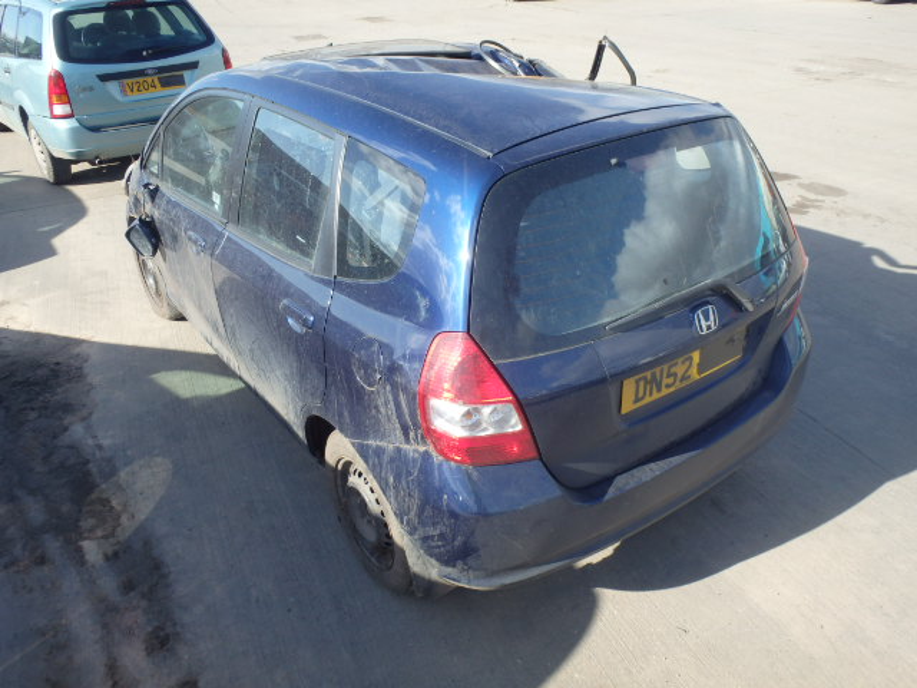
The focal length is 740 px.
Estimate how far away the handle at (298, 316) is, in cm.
226.1
